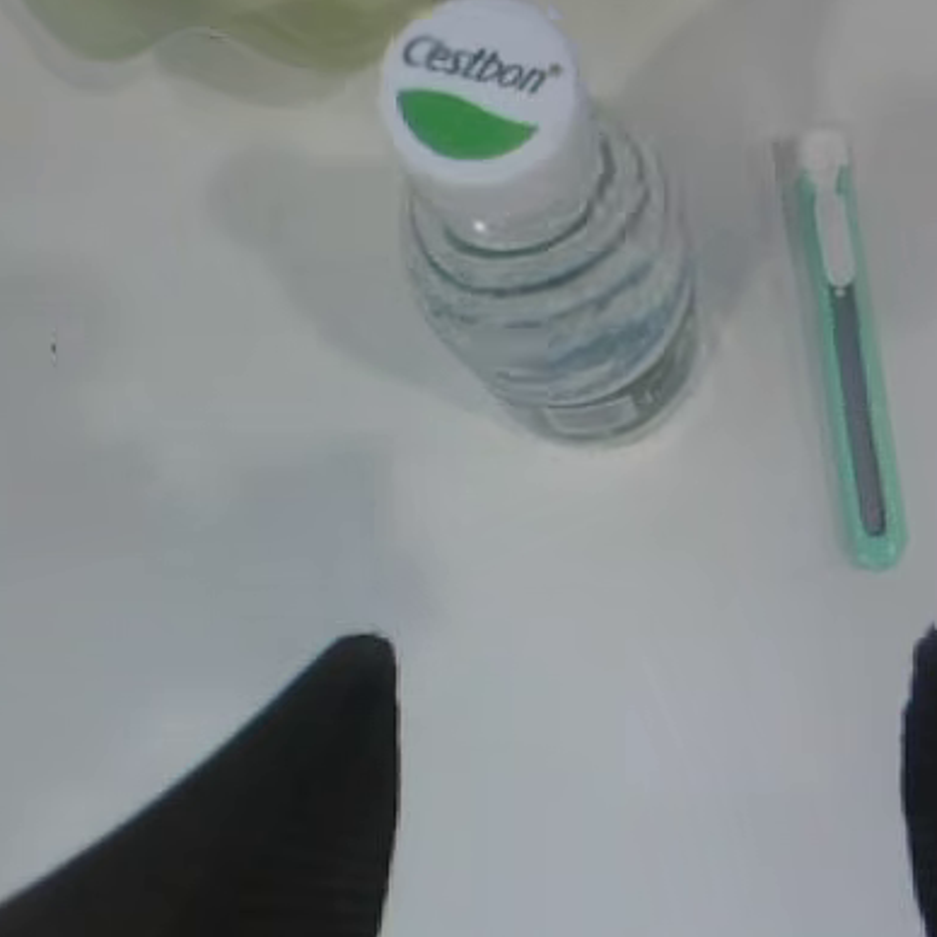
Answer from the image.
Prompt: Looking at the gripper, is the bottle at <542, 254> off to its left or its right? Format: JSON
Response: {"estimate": "left"}

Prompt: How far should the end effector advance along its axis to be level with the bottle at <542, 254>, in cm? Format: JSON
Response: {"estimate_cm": 9.9}

